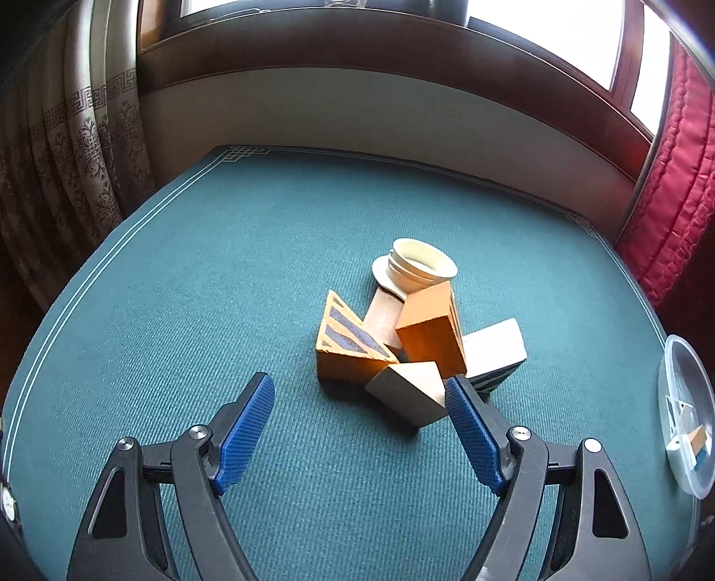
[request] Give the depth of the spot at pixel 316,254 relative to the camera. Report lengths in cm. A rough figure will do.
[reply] It's 22 cm away.
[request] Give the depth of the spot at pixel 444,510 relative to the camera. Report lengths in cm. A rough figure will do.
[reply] It's 11 cm away.
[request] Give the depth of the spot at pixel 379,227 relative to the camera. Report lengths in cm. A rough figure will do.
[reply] It's 26 cm away.
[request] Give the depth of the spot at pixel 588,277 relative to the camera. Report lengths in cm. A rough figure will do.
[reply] It's 26 cm away.
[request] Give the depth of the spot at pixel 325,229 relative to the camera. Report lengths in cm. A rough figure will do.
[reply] It's 25 cm away.
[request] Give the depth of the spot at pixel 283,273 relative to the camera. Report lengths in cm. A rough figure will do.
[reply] It's 21 cm away.
